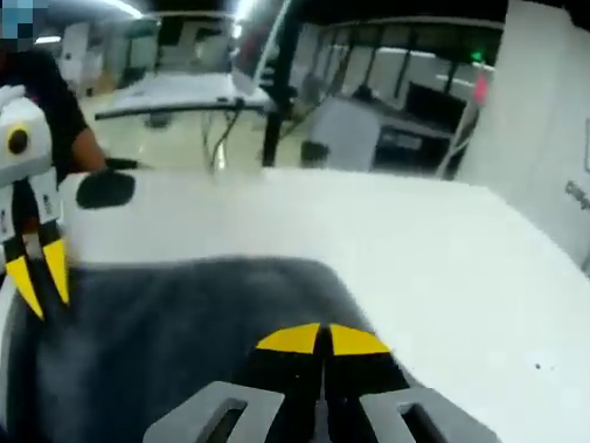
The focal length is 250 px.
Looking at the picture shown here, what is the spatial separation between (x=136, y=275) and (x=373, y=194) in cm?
38.0

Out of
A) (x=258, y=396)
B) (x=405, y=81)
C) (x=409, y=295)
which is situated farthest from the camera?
(x=405, y=81)

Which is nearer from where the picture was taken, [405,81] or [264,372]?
[264,372]

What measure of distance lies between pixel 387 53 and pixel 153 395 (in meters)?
4.778

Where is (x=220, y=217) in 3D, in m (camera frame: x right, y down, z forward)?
(-0.090, -0.004, 0.291)

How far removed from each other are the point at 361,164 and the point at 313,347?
2.053 meters

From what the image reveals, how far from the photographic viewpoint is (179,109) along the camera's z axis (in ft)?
0.949

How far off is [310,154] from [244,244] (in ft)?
6.705

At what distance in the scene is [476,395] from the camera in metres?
0.137

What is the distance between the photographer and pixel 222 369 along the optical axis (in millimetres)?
148

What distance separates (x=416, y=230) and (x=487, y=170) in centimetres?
219.5

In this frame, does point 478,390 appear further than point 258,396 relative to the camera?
Yes

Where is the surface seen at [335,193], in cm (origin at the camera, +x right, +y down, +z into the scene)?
(6.6, -4.5, 39.9)

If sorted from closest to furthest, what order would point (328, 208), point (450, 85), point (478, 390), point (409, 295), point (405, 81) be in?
point (478, 390) → point (409, 295) → point (328, 208) → point (450, 85) → point (405, 81)

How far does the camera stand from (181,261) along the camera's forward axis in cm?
22.2

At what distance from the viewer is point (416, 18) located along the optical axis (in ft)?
8.452

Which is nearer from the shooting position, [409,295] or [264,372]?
[264,372]

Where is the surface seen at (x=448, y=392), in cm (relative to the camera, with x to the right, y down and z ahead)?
(12.6, 14.9, 14.4)

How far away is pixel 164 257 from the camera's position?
221 mm

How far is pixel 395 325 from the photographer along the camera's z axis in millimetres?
204

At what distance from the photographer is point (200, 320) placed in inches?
6.94

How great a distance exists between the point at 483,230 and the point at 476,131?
2.123 metres

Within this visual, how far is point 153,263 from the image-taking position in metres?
0.211
